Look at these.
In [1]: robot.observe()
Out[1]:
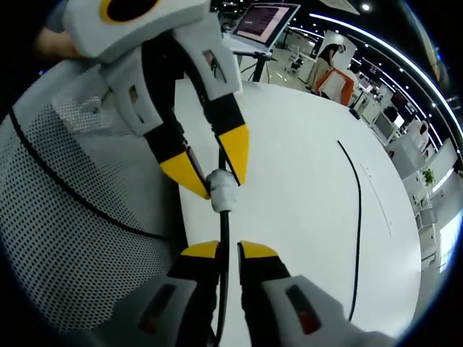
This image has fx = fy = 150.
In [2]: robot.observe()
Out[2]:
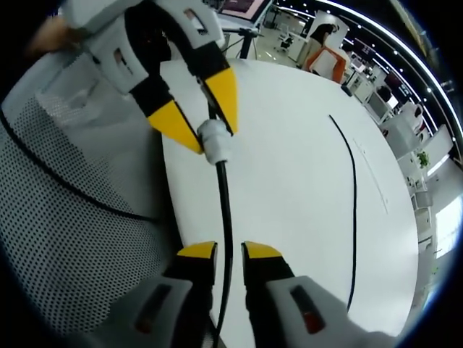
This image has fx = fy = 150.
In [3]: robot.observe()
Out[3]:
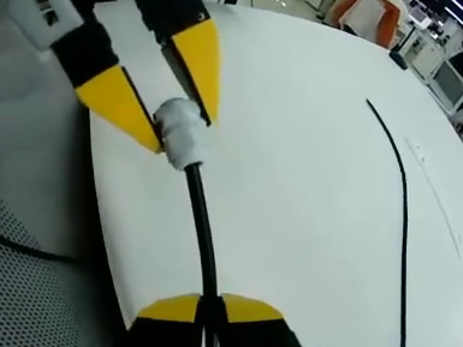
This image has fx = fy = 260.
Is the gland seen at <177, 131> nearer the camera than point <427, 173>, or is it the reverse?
the gland seen at <177, 131>
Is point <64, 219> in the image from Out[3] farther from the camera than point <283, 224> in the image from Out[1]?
no
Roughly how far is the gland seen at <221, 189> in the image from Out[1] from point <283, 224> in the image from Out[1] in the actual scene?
17.2 centimetres
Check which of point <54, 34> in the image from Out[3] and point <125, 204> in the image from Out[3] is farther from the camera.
point <125, 204> in the image from Out[3]
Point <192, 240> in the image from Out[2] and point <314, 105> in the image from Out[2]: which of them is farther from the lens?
point <314, 105> in the image from Out[2]
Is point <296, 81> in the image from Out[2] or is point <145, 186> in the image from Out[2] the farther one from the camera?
point <296, 81> in the image from Out[2]
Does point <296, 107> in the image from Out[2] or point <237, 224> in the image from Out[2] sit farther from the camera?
point <296, 107> in the image from Out[2]
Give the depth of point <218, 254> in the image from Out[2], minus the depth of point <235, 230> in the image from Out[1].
-3.6 centimetres
